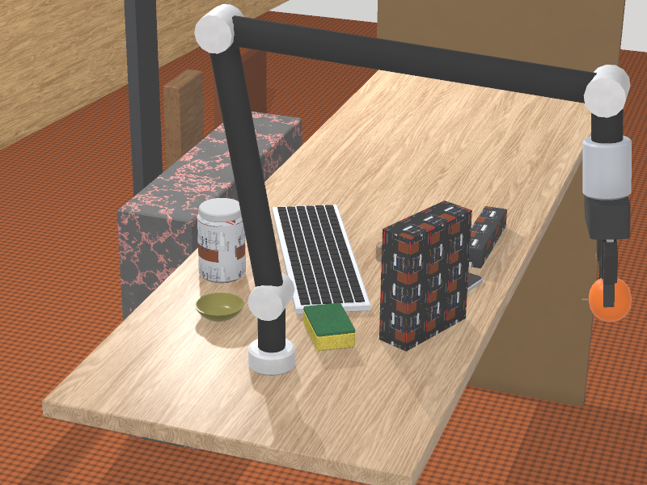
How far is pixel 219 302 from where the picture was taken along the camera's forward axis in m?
2.490

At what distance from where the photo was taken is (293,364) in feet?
7.547

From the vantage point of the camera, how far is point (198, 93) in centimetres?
472.0

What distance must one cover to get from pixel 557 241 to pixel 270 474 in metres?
0.949

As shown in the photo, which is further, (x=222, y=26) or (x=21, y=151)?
(x=21, y=151)

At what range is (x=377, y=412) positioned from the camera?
2.191 meters

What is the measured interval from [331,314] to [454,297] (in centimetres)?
20.9

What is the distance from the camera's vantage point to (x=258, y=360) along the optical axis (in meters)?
2.278

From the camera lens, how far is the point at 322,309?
2.420 meters

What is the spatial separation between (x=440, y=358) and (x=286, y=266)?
402mm

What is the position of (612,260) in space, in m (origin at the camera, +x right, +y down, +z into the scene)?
(0.404, 0.025, 2.013)

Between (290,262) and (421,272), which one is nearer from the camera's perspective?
(421,272)

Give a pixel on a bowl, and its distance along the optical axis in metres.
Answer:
[219,306], 2.487 metres

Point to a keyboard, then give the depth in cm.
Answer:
(319, 258), 264.6 cm

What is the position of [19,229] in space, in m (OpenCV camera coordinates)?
(-1.035, -0.043, 4.896)

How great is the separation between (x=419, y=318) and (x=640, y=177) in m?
3.210

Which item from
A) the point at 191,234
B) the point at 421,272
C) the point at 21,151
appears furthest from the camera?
the point at 21,151

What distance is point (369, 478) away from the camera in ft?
6.771

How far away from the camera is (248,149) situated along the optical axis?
7.063 feet
